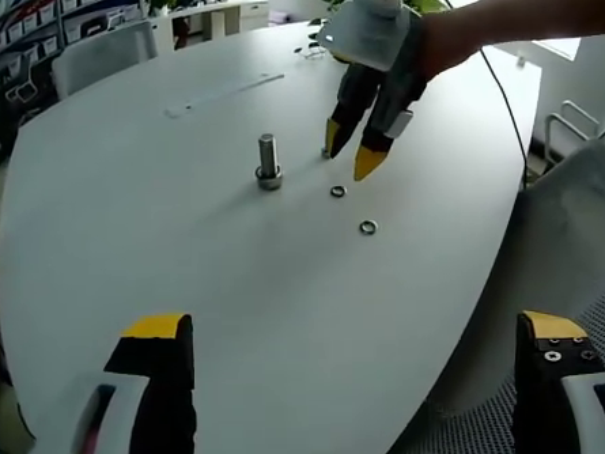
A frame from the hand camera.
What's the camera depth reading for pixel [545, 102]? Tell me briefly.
Looks like 61.3 in.
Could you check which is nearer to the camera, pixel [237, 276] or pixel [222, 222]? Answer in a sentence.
It looks like pixel [237, 276] is nearer.
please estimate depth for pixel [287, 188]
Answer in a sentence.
It's 14.0 in away.
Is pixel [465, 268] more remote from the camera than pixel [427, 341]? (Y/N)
Y
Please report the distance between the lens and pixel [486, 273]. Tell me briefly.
Roughly 10.3 in.
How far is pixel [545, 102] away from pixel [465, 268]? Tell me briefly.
Around 96.3 in, point to point.
